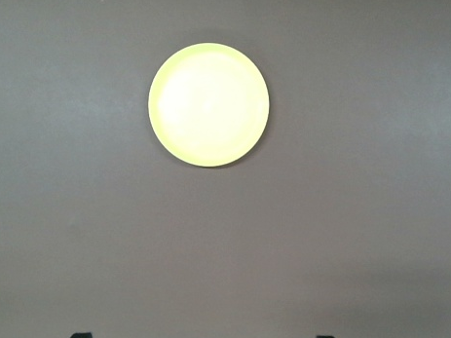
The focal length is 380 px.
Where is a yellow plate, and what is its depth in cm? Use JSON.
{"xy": [209, 104], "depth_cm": 58.9}
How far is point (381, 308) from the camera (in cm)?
62.0
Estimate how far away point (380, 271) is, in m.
0.61
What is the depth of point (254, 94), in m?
0.58
